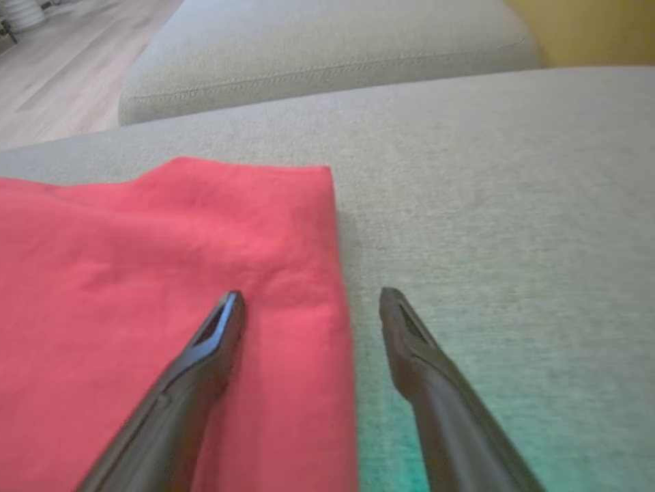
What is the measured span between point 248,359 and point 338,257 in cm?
4.5

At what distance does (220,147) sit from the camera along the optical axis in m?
0.215

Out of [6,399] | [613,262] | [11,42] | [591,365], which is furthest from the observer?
[11,42]

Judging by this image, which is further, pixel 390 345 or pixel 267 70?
pixel 267 70

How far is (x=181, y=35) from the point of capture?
1.525 ft

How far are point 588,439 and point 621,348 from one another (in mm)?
35

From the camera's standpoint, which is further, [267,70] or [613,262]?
[267,70]

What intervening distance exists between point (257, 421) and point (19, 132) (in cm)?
163.2

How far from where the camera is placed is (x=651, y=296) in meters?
0.123

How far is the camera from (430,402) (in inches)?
2.77

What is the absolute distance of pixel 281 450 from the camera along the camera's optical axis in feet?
0.254

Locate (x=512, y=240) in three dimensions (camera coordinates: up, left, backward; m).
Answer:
(0.002, -0.076, -0.144)

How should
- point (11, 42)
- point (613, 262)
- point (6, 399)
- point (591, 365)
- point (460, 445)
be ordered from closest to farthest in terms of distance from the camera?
point (460, 445)
point (6, 399)
point (591, 365)
point (613, 262)
point (11, 42)

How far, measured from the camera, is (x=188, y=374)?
0.072 m

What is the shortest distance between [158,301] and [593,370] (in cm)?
13.8

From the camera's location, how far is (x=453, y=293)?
0.127m

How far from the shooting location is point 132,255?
0.345 ft

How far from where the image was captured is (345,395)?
8.7cm

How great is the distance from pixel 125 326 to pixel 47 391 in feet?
0.084

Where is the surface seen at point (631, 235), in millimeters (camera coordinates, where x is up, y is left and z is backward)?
(4, -125, -143)

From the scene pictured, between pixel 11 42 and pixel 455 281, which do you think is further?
pixel 11 42

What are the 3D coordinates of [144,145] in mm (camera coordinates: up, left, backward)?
(71, 129, -234)

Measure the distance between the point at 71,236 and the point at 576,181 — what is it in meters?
0.216
